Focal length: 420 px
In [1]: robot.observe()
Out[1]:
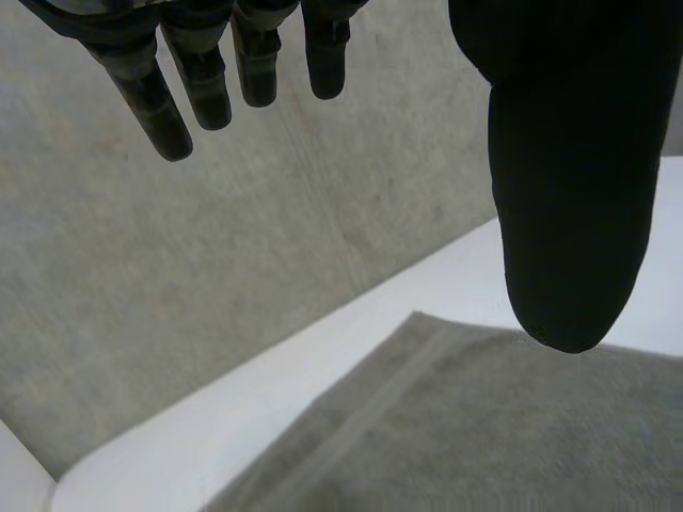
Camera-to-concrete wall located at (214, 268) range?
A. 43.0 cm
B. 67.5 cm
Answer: B.
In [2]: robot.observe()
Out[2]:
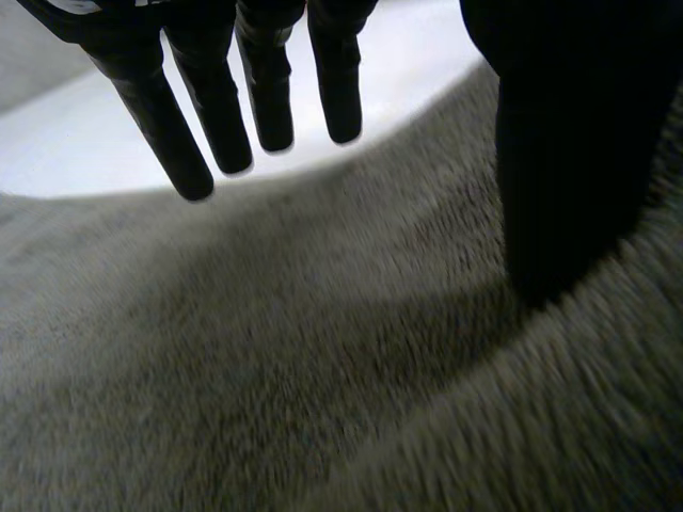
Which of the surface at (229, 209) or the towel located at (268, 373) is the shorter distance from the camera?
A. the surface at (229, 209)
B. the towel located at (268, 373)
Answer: B.
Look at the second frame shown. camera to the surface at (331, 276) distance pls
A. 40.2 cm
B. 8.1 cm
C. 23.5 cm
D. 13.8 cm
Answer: D.
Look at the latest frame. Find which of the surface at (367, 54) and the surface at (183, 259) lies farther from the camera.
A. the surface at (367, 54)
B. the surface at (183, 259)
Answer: A.
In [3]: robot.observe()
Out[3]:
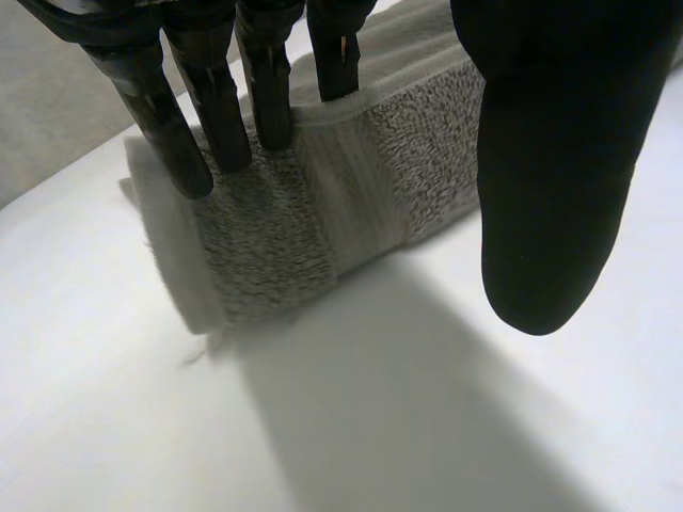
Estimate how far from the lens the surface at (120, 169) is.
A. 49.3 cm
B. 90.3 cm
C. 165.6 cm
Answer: A.
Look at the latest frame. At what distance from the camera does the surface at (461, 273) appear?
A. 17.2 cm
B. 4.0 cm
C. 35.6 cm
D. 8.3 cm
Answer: A.
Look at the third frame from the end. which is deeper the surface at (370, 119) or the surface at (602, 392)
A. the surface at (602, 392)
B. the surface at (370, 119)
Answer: B.
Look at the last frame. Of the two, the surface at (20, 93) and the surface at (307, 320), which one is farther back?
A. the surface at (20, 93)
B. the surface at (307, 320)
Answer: A.
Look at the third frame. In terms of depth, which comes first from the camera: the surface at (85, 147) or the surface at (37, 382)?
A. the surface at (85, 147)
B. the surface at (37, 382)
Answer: B.
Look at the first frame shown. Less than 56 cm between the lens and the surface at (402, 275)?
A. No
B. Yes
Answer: A.
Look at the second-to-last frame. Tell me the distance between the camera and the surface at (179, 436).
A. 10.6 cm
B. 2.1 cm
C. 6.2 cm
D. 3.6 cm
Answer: A.
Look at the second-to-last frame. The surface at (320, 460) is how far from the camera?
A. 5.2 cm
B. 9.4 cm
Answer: B.
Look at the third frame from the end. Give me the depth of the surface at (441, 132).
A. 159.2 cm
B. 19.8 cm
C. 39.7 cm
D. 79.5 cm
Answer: D.
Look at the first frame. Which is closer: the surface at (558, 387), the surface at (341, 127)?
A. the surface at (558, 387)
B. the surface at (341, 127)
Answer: A.
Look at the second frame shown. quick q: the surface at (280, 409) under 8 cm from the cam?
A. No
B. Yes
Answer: A.
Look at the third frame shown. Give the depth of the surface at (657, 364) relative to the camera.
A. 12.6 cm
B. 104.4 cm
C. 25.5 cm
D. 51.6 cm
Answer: A.
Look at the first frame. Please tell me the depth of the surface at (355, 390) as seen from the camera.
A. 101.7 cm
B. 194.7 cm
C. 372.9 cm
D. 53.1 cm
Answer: D.
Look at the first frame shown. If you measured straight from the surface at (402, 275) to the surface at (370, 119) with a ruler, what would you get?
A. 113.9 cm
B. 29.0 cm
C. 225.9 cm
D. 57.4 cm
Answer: B.
